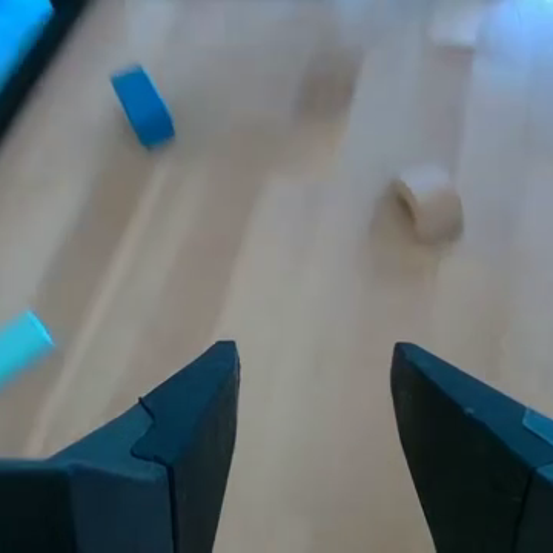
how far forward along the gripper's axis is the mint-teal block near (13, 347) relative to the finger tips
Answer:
0.207 metres
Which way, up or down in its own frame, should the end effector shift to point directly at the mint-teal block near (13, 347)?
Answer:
Down
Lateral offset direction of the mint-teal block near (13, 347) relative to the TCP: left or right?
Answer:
Left
